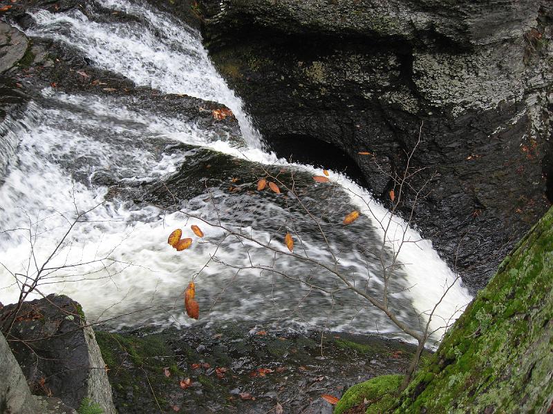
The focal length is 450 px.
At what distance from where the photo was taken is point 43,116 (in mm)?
6168

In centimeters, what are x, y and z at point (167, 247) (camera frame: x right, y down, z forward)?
(-127, 47, 528)

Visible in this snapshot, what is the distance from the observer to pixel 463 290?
22.2ft

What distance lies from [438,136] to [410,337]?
3.61 m

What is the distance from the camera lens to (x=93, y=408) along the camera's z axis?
265cm

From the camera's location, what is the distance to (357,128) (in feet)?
25.1

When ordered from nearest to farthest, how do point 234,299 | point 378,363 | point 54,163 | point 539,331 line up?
point 539,331
point 378,363
point 234,299
point 54,163

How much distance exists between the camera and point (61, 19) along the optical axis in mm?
7672

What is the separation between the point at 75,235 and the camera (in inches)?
206

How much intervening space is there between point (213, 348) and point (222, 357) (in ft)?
0.46

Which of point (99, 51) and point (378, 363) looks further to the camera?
point (99, 51)

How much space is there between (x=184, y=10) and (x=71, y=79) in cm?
288

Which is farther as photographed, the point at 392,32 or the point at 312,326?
the point at 392,32

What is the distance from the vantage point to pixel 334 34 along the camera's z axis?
7098 mm

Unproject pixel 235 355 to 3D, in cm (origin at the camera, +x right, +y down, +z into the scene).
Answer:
(-36, 129, 395)

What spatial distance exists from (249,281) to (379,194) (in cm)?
346

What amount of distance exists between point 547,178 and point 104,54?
7.72 meters

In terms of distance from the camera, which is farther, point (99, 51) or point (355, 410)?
point (99, 51)

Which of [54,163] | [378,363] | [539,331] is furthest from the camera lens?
[54,163]

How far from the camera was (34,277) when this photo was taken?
4.86 meters

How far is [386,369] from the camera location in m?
3.88

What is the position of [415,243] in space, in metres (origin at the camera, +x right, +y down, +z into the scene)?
(2.09, 0.56, 6.81)

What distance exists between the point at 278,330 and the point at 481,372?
2.83 m
